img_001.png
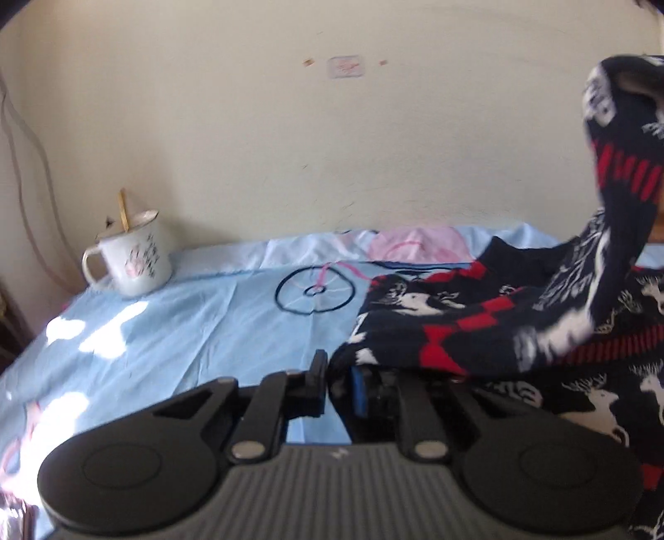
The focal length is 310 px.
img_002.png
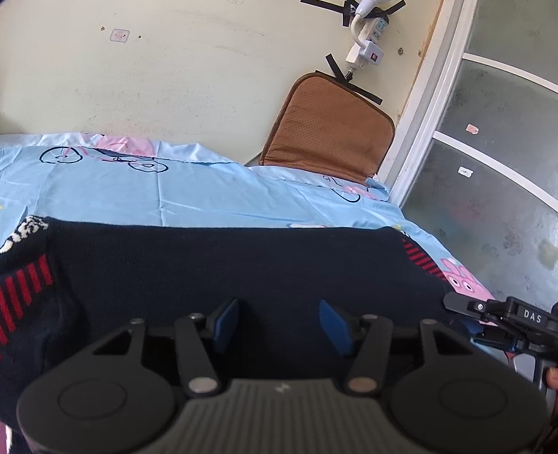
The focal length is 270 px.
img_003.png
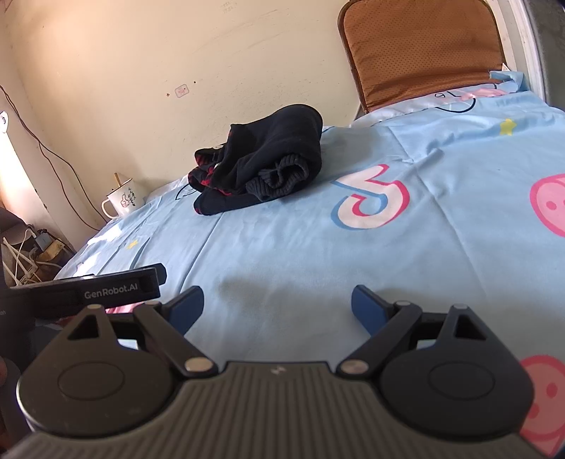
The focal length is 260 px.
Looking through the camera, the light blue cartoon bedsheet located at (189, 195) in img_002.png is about 0.33 m away.
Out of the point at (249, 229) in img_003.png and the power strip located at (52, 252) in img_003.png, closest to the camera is the point at (249, 229) in img_003.png.
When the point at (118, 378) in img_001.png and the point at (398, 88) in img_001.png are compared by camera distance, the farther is the point at (398, 88) in img_001.png.
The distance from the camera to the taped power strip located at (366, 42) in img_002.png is 0.47 m.
